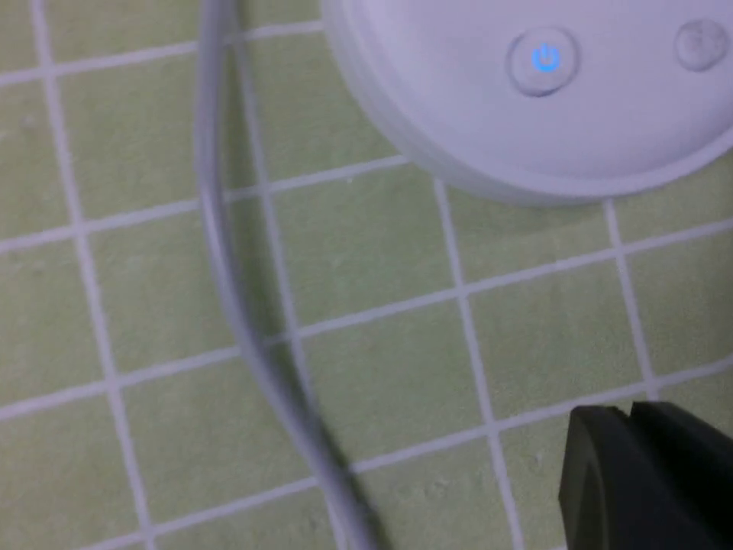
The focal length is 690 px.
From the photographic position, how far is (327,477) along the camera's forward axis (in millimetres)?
185

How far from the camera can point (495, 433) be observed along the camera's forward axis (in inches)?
7.66

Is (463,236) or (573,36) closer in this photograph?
(573,36)

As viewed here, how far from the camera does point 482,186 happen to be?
17.9cm

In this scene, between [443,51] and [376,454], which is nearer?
[443,51]

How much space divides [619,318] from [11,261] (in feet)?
0.544

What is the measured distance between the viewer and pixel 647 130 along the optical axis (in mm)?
172

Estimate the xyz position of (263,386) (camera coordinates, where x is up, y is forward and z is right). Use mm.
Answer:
(-30, 184, -27)

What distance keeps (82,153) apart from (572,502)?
0.465 ft

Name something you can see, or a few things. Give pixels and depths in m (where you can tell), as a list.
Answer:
- blue-lit power button [544,59]: 0.167 m
- white cord [230,268]

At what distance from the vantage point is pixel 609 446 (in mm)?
101

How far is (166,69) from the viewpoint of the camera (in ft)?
0.593

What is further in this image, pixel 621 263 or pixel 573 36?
pixel 621 263

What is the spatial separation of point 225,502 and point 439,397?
64 mm

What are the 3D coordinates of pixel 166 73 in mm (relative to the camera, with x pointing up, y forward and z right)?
(52, 181, -52)

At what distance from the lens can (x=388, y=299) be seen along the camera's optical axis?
190 millimetres

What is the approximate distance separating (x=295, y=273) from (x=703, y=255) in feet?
0.396

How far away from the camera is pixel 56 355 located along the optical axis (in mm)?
176
